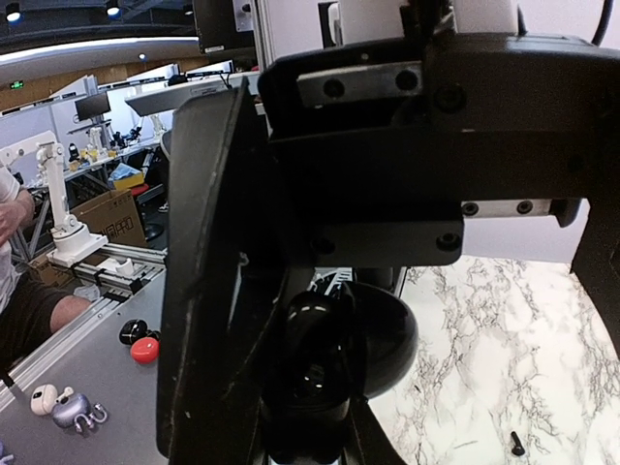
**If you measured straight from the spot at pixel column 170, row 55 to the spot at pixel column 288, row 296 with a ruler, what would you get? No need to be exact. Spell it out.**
five thousand three hundred millimetres

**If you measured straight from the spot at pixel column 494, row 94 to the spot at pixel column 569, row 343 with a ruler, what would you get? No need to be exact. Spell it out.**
four hundred ninety-two millimetres

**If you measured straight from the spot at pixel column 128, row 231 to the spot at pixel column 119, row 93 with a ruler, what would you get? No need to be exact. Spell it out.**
one thousand eight hundred sixty-five millimetres

